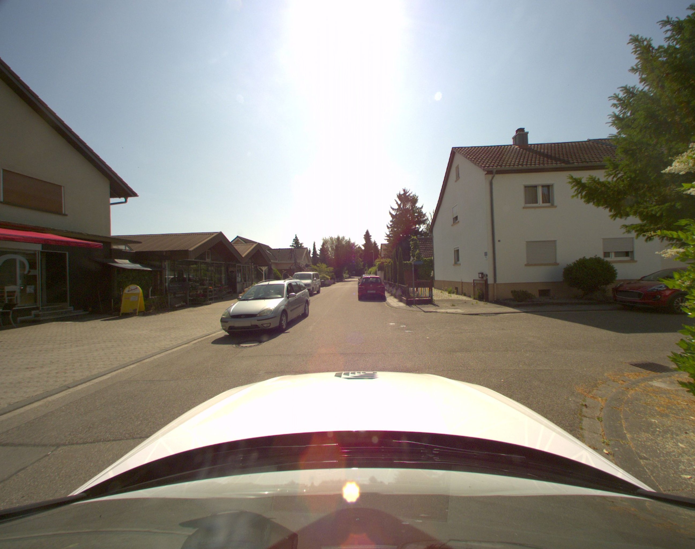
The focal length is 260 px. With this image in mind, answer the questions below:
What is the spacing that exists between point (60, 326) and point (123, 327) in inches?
106

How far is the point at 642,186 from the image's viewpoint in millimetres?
3128

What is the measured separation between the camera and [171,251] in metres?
14.6

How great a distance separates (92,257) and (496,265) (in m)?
19.7

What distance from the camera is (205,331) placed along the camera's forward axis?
8174mm

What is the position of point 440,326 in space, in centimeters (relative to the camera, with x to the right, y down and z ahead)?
(255, 152, 754)

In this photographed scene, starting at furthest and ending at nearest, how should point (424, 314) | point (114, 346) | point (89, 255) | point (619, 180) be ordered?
point (89, 255) > point (424, 314) > point (114, 346) > point (619, 180)

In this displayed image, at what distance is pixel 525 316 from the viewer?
29.4ft

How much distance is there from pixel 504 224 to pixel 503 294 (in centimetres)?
342

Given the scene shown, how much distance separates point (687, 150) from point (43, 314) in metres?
17.5

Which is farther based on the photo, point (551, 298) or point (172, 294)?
point (172, 294)

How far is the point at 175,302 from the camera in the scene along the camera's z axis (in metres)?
15.6

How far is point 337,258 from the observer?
62.6 metres

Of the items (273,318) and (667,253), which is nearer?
(667,253)

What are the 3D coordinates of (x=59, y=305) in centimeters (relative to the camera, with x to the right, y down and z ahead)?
(-1274, 141, 1132)

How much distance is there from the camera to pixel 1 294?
439 inches

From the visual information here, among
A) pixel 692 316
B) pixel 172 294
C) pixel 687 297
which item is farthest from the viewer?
pixel 172 294

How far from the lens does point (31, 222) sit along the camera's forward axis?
10267 mm

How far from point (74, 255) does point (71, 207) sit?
2135mm

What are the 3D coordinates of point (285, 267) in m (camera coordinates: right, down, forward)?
(-11.13, -0.94, 43.59)

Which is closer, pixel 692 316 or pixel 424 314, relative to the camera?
pixel 692 316

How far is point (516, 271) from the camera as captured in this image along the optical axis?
12853mm

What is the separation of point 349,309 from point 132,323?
8432 mm
